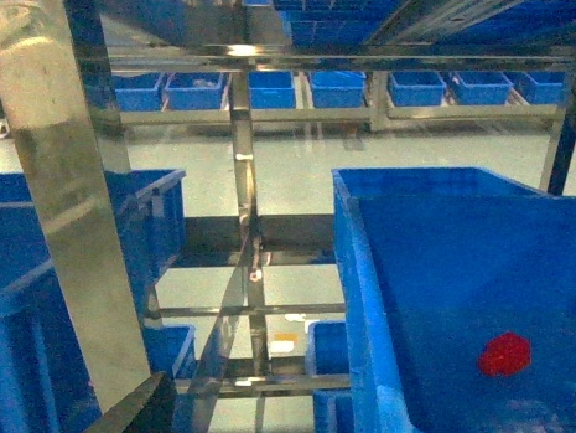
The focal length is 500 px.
<question>what is distance of the steel post at (56, 202) to the camera
Answer in a sentence.</question>
<answer>The steel post at (56, 202) sits about 0.242 m away.</answer>
<question>Which direction and how far sideways to align the fingertips with the steel post at (56, 202)? Tell me briefly.</question>
<answer>Something like 0.144 m left.</answer>
